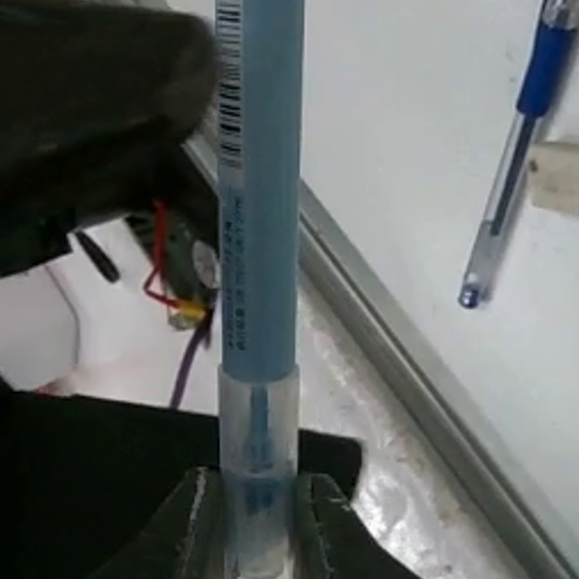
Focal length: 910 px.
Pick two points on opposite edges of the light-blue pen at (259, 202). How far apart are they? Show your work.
Actual span ≈ 1.0 cm
Endpoints: (220, 202), (296, 202)
Apparent span = 296 - 220 = 76 px
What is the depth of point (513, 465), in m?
0.369
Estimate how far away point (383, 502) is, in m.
0.462
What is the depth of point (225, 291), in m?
0.128
